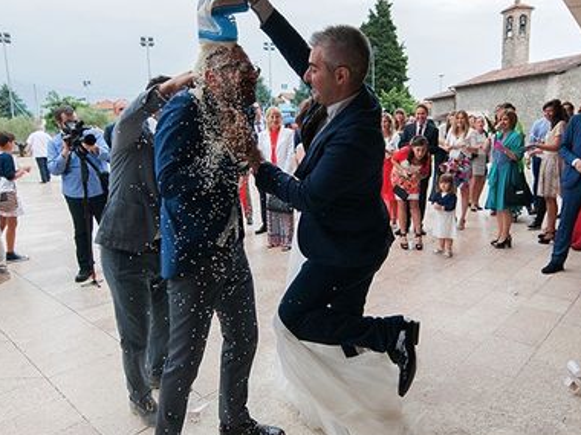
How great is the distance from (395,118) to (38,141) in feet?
38.0

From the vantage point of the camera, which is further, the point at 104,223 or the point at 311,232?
the point at 104,223

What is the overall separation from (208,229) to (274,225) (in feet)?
13.5

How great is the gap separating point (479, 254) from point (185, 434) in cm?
429

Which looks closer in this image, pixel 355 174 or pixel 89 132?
pixel 355 174

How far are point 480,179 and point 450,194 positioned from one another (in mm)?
2767

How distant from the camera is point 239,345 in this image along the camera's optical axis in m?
2.20

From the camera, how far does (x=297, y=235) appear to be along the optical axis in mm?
2031

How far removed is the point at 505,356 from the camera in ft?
9.85

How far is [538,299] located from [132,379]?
11.4ft

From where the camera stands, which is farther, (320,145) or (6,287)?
(6,287)

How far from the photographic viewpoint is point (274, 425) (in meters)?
2.42

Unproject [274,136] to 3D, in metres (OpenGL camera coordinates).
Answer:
(-0.21, 1.17, -6.28)

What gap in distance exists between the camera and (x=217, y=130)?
69.9 inches

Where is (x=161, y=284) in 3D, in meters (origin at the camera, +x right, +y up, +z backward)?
(-0.72, -0.37, -2.51)

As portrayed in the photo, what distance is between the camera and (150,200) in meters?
2.41

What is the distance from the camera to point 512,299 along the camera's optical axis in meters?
3.98

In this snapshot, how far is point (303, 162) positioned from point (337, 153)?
256 millimetres

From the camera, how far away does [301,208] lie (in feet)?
5.76

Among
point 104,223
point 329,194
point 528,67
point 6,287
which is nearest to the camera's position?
point 329,194

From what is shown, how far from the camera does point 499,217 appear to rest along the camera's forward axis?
19.4 ft

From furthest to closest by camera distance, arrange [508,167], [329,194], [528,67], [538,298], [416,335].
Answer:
[528,67]
[508,167]
[538,298]
[416,335]
[329,194]

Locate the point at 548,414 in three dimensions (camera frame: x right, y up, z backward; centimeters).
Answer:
(143, -109, -239)
